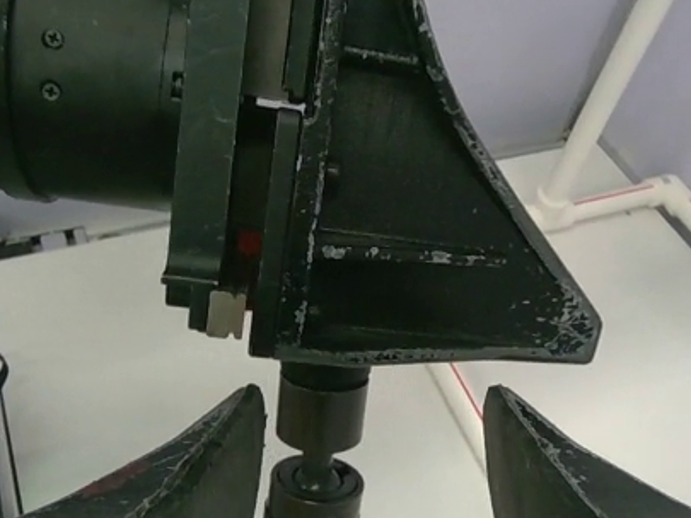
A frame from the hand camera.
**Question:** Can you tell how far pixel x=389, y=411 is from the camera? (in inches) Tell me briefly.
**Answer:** The estimated depth of pixel x=389, y=411 from the camera is 21.8 in.

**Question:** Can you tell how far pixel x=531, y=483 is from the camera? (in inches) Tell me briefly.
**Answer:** The estimated depth of pixel x=531, y=483 from the camera is 3.8 in.

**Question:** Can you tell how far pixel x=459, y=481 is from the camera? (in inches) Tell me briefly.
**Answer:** The estimated depth of pixel x=459, y=481 from the camera is 20.5 in.

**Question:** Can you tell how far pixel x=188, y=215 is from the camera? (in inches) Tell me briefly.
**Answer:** The estimated depth of pixel x=188, y=215 from the camera is 5.0 in.

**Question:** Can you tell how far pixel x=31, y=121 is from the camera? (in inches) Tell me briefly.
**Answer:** The estimated depth of pixel x=31, y=121 from the camera is 5.2 in.

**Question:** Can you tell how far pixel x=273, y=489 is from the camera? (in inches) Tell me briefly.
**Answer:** The estimated depth of pixel x=273, y=489 from the camera is 7.1 in.

